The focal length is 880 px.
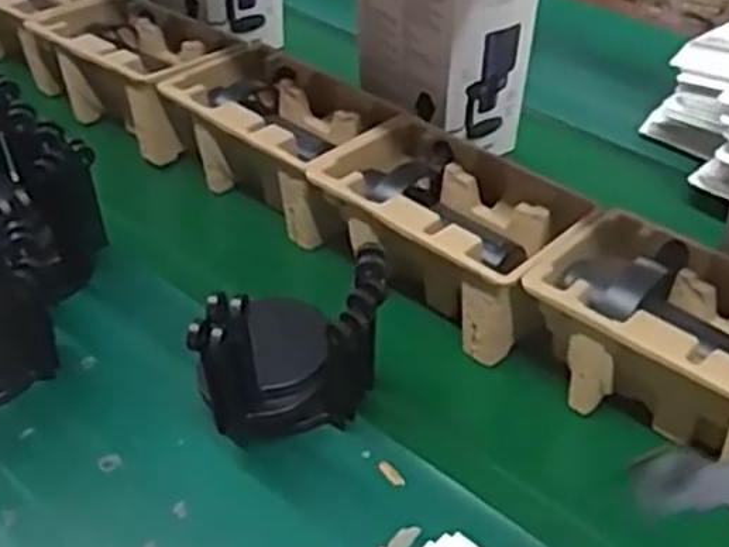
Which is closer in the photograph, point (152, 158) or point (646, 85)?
point (152, 158)

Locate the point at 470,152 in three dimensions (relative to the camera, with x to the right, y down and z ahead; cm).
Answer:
(9.9, -11.3, 82.0)

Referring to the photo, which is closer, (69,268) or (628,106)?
(69,268)

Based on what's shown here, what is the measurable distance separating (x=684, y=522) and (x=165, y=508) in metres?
0.377

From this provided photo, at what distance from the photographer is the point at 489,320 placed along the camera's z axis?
71.0 centimetres

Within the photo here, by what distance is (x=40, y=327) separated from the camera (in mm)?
784

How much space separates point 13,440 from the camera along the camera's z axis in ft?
2.237

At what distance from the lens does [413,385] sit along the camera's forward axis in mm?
753

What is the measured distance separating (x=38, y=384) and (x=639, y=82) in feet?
2.684

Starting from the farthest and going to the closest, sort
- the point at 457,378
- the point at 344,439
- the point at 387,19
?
the point at 387,19 → the point at 457,378 → the point at 344,439

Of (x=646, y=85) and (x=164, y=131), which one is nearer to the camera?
(x=164, y=131)

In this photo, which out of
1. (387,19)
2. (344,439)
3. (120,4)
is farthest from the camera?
(120,4)

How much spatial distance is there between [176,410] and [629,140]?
2.161ft

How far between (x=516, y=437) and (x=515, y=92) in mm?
414

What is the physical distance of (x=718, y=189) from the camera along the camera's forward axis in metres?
0.901

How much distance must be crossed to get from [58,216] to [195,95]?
0.630ft

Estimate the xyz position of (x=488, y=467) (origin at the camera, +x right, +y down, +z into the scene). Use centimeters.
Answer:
(10.0, 15.5, 70.2)

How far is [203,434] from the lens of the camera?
2.221 ft

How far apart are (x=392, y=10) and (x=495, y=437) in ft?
1.517

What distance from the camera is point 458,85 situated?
0.898 meters

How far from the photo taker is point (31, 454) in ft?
2.201

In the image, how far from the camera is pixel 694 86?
996 millimetres

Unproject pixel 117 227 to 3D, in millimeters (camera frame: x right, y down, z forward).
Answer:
(-249, -46, 903)
